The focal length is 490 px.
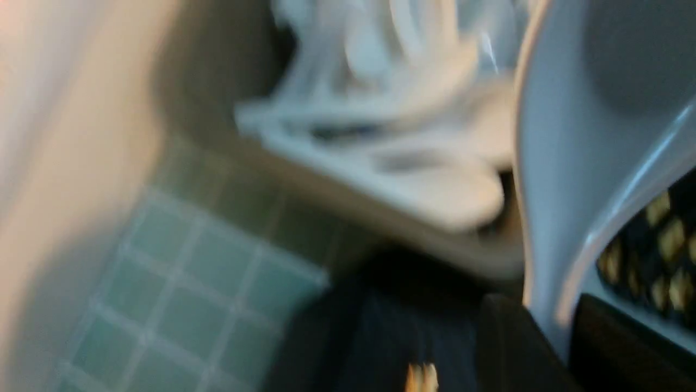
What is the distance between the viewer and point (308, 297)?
32.4 centimetres

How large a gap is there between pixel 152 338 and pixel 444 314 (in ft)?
0.630

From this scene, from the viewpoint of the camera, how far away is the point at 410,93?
0.295 m

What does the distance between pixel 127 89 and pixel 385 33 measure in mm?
184

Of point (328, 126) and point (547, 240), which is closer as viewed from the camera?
point (547, 240)

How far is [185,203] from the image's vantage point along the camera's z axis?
351 millimetres

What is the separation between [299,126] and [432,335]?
0.509ft

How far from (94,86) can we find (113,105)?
1.04 inches

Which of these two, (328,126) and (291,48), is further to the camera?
(291,48)

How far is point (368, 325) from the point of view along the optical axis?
12.40 inches

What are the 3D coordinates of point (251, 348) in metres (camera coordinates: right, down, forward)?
(-0.069, 0.093, 0.320)

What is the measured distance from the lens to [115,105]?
1.111ft

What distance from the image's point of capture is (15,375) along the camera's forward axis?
323mm

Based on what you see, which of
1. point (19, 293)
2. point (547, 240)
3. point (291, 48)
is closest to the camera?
point (547, 240)

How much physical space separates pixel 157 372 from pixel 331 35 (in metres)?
0.245

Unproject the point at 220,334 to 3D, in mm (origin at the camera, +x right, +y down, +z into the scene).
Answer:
(-90, 85, 324)

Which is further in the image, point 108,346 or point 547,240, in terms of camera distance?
point 108,346

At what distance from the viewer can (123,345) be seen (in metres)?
0.328

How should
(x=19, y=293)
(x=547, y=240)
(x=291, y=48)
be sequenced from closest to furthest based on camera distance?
1. (x=547, y=240)
2. (x=19, y=293)
3. (x=291, y=48)

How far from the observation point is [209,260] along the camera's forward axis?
13.33 inches

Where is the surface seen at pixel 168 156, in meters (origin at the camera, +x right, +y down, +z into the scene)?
(-0.137, -0.035, 0.360)

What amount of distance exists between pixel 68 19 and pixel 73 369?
21.9cm

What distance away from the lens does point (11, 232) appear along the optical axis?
280 mm
